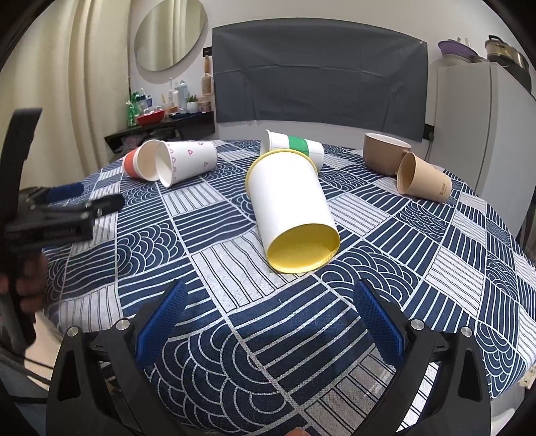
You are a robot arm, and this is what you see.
Does the yellow-rimmed cup measure narrower than 3 centimeters? Answer: No
To get the yellow-rimmed cup over to the upright brown mug, would it have to go right or left in the image? Answer: Right
Which way, closer to the camera or farther from it, must the yellow-rimmed cup be carried to arrive at the upright brown mug? Answer: Farther
